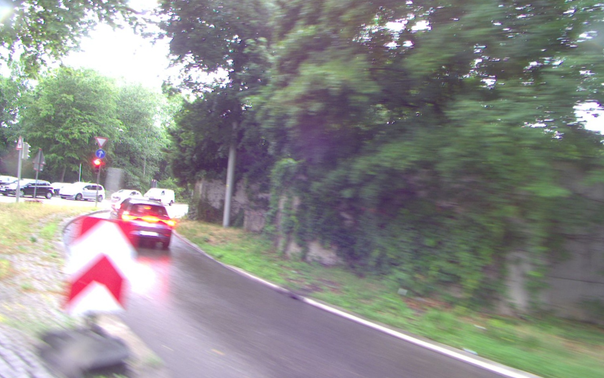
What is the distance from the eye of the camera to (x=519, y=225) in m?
7.85

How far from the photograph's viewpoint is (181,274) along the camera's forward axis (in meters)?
8.94

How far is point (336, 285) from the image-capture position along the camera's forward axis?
9266 millimetres

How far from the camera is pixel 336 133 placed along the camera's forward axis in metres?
9.38

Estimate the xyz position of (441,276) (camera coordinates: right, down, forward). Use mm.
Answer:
(2924, 1779, 8137)

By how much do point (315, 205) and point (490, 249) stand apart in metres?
5.44

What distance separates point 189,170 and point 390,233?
18.3 metres

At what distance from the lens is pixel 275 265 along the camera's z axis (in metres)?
11.2

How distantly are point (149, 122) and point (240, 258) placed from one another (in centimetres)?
5732

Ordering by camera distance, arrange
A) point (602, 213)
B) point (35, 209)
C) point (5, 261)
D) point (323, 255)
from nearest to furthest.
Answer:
point (5, 261), point (602, 213), point (323, 255), point (35, 209)

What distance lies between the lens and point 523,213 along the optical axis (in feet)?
25.5

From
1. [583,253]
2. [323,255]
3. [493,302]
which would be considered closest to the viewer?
[493,302]

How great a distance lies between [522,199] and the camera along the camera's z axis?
784 centimetres

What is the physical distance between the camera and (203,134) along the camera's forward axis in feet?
65.0

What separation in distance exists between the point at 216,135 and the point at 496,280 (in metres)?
15.6

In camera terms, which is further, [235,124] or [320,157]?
[235,124]

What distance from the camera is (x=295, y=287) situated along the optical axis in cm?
891

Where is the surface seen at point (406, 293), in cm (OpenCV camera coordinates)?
(224, 216, 829)

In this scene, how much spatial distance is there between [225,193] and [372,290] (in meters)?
16.1

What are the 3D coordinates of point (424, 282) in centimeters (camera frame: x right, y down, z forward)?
(270, 199, 853)

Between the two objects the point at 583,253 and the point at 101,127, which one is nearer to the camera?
the point at 583,253

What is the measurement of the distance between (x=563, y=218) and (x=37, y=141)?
6285 centimetres

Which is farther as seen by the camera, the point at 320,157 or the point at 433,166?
the point at 320,157
